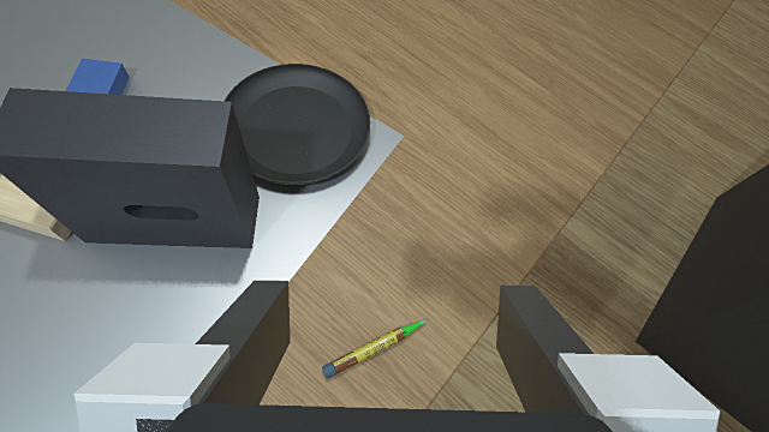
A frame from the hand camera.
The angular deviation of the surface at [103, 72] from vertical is 90°.
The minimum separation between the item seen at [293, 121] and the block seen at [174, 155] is 0.4 in.
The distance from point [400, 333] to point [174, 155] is 8.3 in.
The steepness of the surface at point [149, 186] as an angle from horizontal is 90°.
